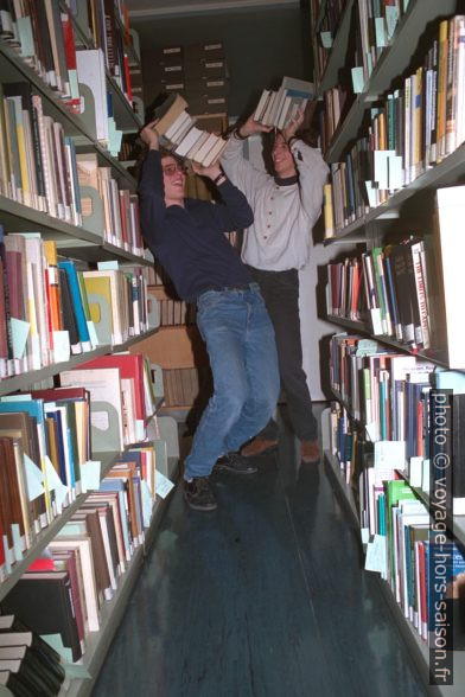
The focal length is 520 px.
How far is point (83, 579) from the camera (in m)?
1.479
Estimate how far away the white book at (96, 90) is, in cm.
200.2
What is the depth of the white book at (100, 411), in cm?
190.9
